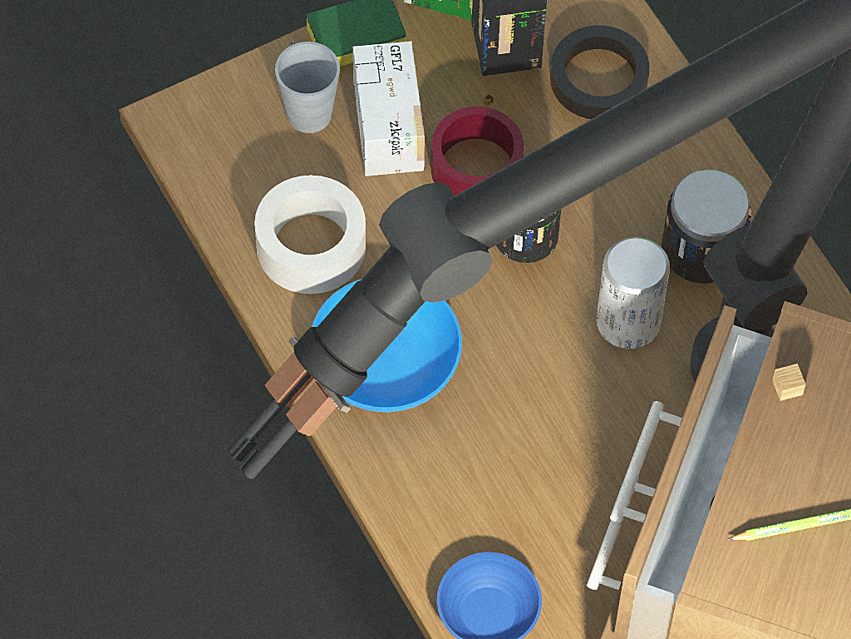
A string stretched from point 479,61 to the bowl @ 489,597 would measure 0.62 meters.
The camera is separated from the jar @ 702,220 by 3.07 meters.
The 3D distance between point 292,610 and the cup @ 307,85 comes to 0.96 meters.
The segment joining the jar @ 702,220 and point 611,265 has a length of 0.12 meters.
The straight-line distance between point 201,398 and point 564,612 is 1.23 meters.
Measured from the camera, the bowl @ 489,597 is 2.97 meters away.
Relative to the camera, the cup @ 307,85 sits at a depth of 3.23 meters.
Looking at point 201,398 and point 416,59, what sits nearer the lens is point 416,59.
